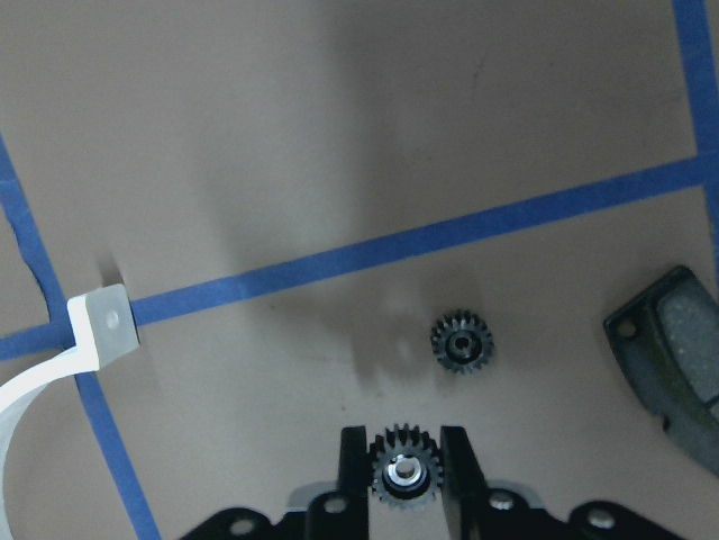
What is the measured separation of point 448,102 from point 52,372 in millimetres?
161

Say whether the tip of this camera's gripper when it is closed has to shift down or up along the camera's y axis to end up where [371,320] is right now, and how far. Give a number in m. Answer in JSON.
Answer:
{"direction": "up", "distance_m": 0.040}

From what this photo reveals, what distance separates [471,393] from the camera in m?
0.198

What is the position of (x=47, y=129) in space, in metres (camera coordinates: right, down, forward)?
(-0.111, -0.050, 0.183)

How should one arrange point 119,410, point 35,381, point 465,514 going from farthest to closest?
point 119,410
point 35,381
point 465,514

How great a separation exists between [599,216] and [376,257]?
7.9 centimetres

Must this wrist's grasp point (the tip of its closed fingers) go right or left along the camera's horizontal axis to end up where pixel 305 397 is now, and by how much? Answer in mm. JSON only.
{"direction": "left", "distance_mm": 35}

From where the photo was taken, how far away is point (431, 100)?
17.6 centimetres

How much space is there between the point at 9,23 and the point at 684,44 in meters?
0.226

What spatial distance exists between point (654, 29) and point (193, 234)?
6.71 inches

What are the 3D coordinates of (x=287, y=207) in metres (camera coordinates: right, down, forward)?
(-0.027, -0.023, 0.186)

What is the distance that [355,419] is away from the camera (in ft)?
0.661

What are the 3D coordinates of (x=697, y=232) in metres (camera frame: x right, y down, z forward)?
(0.117, -0.014, 0.182)

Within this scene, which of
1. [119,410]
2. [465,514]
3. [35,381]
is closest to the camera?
[465,514]

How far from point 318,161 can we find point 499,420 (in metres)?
0.118

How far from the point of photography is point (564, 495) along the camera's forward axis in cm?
20.5

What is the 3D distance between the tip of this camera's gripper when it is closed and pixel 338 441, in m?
0.049

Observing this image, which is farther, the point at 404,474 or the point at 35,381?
the point at 35,381

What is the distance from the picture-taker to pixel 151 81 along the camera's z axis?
17.9 cm

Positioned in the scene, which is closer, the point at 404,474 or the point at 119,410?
the point at 404,474

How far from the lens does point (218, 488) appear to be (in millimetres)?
210

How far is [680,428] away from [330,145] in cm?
16.3

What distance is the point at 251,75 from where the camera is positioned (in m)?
0.177

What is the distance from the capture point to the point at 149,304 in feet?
0.640

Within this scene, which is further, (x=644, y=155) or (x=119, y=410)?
(x=119, y=410)

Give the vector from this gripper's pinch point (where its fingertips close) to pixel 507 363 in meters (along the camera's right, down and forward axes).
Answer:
(0.042, -0.023, 0.034)

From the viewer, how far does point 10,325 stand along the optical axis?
0.199 metres
